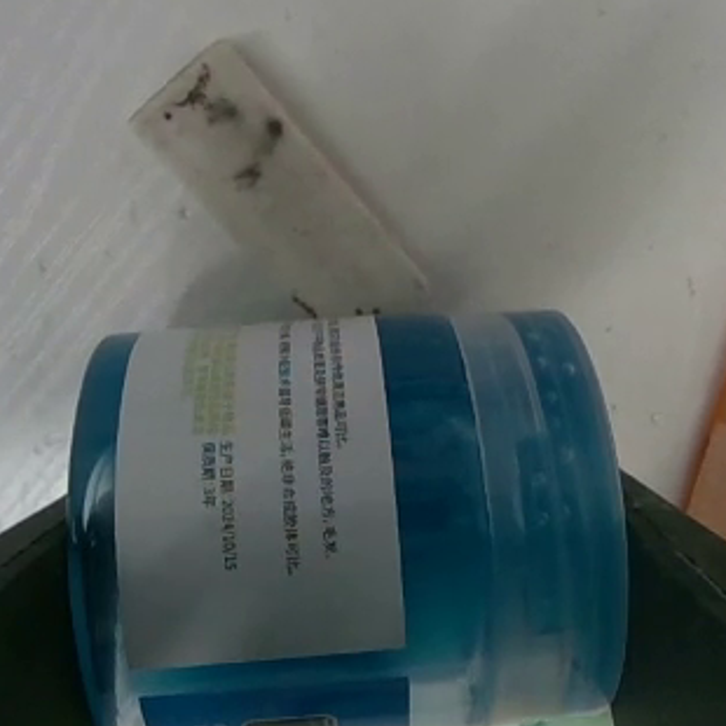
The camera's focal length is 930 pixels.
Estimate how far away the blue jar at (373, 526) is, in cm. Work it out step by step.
Physical size ≈ 6.8 cm
Endpoints: (70, 550), (621, 508)
Apparent size = √((621 - 70)² + (550 - 508)²) = 553 px
Distance from the camera = focal length × physical size / apparent size = 930 × 6.8 / 553 = 11.4 cm
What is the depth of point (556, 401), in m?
0.120
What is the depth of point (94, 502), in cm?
11.2
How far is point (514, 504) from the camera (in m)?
0.113
